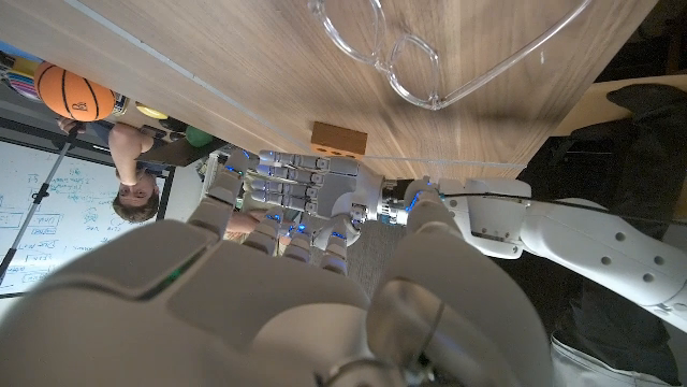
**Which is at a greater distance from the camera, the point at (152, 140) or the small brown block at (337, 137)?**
the point at (152, 140)

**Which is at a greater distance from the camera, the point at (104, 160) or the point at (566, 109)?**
the point at (104, 160)

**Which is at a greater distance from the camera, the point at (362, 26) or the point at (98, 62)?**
the point at (98, 62)

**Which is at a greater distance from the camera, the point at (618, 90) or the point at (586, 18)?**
the point at (618, 90)

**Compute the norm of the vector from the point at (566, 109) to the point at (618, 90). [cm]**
approximately 136.7 centimeters

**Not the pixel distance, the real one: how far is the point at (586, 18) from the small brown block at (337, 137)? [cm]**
approximately 31.5 centimeters

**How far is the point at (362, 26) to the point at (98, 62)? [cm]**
approximately 42.6 centimeters

